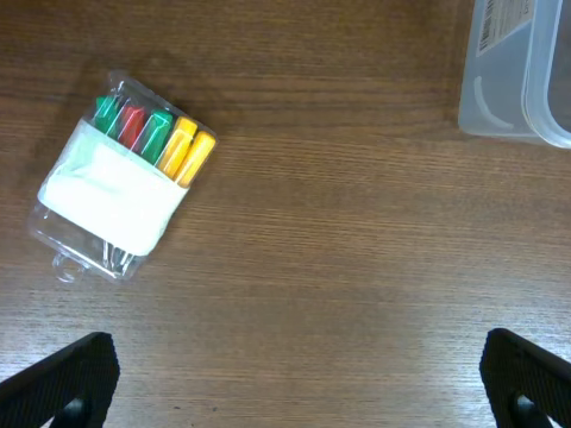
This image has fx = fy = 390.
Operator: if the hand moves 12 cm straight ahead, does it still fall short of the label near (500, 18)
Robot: Yes
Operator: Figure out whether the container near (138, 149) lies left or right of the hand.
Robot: left
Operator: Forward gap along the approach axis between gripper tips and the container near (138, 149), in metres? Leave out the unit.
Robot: 0.143
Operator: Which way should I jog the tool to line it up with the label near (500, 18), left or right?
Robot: right
